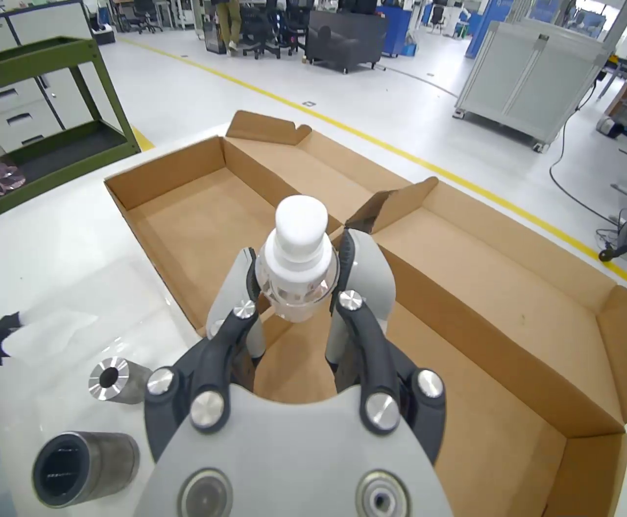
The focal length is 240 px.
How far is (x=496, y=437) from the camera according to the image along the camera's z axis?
0.714 ft

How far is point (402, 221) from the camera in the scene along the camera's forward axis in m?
0.35

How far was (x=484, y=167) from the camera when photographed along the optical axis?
160.3 centimetres

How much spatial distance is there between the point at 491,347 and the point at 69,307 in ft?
1.70

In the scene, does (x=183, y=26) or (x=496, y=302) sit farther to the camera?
(x=183, y=26)

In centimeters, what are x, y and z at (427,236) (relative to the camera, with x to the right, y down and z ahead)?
(17.7, -1.9, 33.3)

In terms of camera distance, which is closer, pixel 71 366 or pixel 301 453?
pixel 301 453

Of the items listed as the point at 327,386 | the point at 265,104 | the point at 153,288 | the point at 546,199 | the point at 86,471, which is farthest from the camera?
the point at 265,104

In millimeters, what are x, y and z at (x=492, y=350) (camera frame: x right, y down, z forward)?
(202, 109, 239)

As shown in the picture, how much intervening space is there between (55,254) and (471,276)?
602mm

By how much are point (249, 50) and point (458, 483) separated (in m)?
4.52

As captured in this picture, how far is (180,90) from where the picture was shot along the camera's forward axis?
2283 mm

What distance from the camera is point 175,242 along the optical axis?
1.186ft

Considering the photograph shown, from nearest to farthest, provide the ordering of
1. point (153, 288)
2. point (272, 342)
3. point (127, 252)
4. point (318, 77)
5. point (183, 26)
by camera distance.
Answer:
point (272, 342)
point (153, 288)
point (127, 252)
point (318, 77)
point (183, 26)

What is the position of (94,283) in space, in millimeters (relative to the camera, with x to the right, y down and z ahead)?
(-298, 48, 318)

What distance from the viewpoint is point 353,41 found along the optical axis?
264.3 cm

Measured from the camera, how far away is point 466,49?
13.204ft

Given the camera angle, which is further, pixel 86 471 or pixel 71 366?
pixel 71 366

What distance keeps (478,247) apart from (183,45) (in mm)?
5210

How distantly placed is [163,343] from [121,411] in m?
0.08

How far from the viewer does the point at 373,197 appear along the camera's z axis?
0.962 feet

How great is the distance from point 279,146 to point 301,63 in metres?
3.46

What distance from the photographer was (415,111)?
2.17m
